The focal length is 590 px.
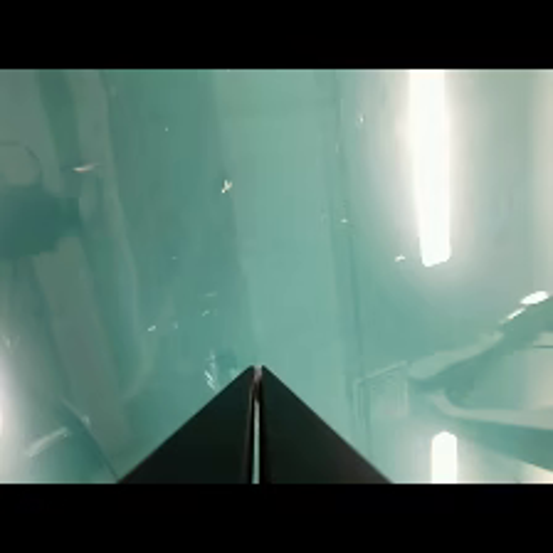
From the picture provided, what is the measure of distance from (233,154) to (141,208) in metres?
0.059

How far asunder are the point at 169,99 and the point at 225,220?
72mm

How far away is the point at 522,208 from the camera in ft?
1.418

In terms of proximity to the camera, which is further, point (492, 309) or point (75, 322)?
point (492, 309)

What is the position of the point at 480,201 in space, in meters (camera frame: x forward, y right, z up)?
(0.413, 0.155, 0.059)

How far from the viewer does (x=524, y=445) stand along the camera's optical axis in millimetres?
511

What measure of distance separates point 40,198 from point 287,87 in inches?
5.73

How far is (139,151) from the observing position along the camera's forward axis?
30.5 centimetres

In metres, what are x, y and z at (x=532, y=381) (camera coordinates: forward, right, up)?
(0.492, 0.227, -0.079)

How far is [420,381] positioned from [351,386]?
0.062 m

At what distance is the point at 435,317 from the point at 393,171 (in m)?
0.115

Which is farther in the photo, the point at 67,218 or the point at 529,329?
the point at 529,329

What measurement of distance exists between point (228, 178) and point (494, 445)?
331 mm

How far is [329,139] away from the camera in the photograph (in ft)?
1.148

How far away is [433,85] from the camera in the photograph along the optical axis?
1.215 ft

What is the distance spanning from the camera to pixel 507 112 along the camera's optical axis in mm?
401

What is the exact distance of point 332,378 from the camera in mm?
401

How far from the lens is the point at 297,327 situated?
0.377 m

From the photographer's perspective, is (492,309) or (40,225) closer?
(40,225)

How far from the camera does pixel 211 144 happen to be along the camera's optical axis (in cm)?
32.0

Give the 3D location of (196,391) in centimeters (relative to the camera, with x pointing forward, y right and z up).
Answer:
(35.8, -3.7, -6.4)
